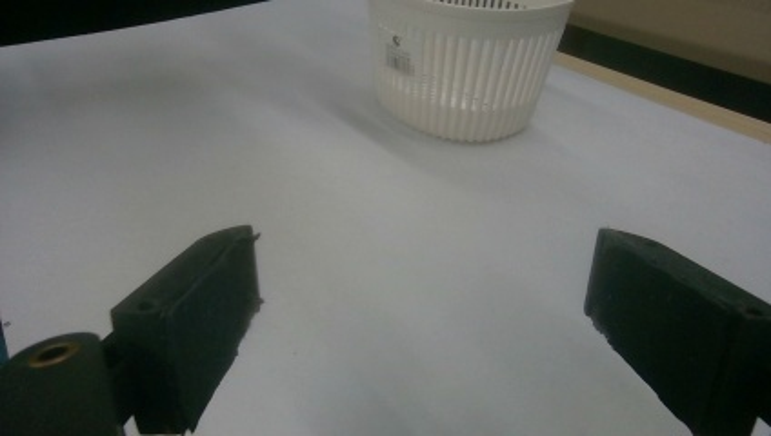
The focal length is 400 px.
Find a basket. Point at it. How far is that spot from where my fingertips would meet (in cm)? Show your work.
Where the fingertips would meet: at (416, 240), depth ≈ 11.2 cm
Basket: at (464, 49), depth ≈ 26.7 cm
Ahead = object depth - fingertip depth = 26.7 - 11.2 = 15.5 cm
Right of the fingertips ≈ 4.5 cm
Down from the fingertips ≈ -12.0 cm
Distance = √(ahead² + right² + down²) = √(15.5² + 4.5² + (-12.0)²) = 20.1 cm
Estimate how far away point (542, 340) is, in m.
0.20
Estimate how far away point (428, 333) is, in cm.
19.7
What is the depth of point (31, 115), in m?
0.33
